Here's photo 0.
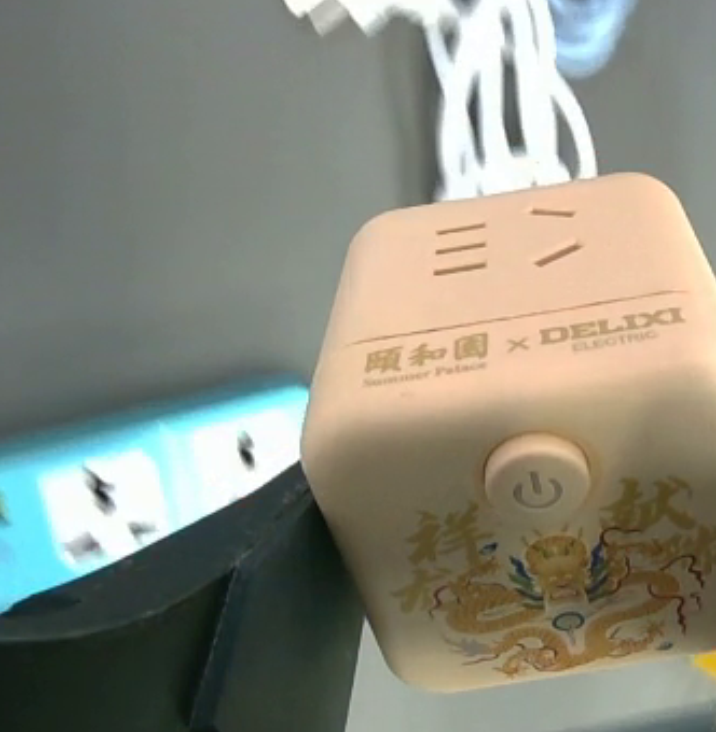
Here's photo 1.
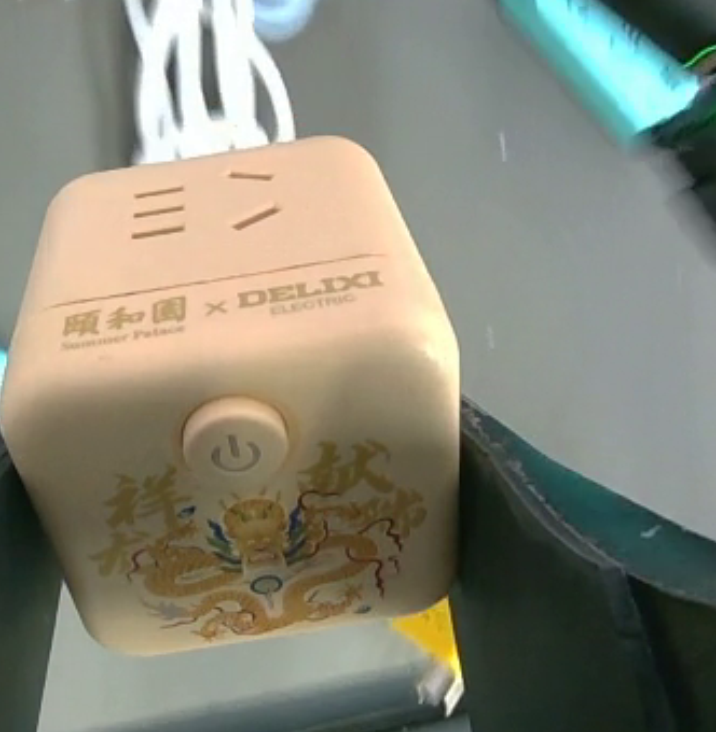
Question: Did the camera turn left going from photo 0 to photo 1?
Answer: no

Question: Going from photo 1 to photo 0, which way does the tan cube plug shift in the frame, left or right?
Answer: right

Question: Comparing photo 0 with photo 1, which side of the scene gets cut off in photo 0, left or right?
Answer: right

